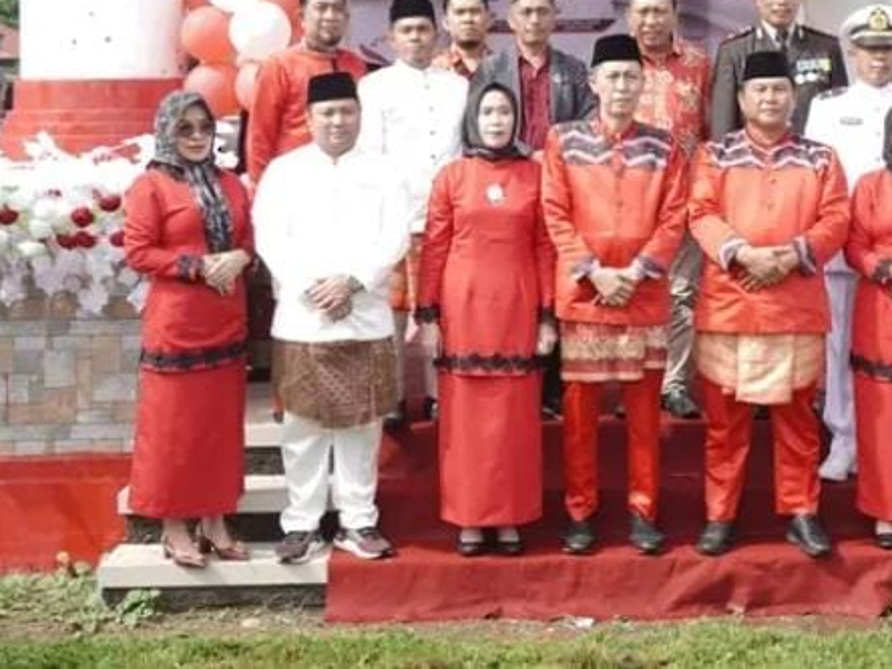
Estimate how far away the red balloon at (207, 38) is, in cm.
521.5
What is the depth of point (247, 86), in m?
5.105
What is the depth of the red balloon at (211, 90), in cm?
523.4
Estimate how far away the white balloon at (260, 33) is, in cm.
513.3
